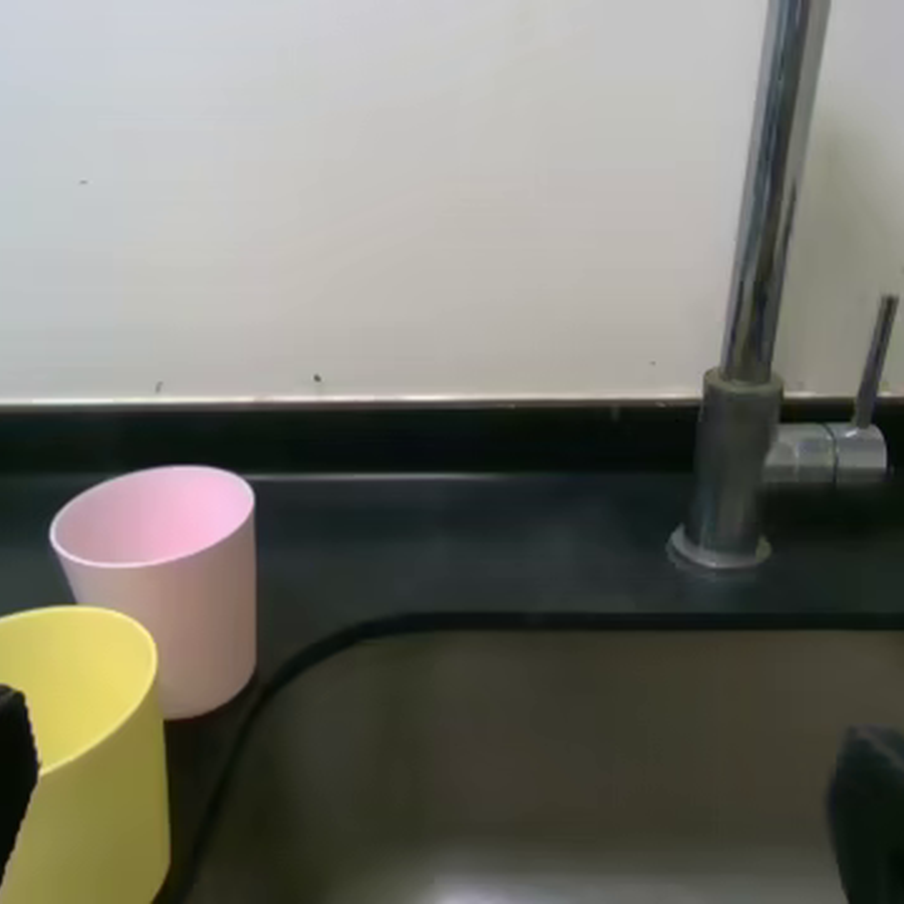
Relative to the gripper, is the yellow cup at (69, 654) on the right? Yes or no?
no

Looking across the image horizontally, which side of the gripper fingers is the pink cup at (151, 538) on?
left

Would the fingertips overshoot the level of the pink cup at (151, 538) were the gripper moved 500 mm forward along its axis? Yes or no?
yes

